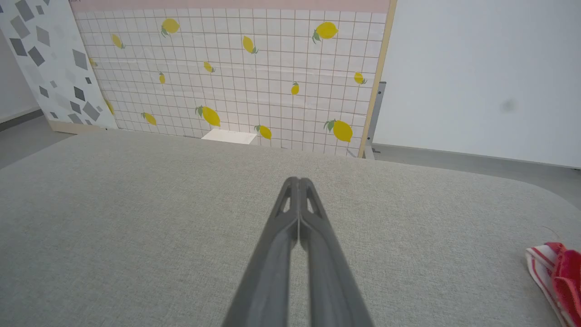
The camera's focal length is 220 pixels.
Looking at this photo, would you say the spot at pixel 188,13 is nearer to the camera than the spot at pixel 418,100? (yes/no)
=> yes
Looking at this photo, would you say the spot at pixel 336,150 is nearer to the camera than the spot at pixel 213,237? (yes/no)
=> no
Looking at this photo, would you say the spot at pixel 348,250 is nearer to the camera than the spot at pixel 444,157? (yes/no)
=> yes
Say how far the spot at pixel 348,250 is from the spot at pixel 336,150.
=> 72.9 cm
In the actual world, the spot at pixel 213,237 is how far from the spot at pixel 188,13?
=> 88.0 cm
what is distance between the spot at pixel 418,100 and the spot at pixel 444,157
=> 32.0 cm
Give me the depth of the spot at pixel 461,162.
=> 105.7 cm
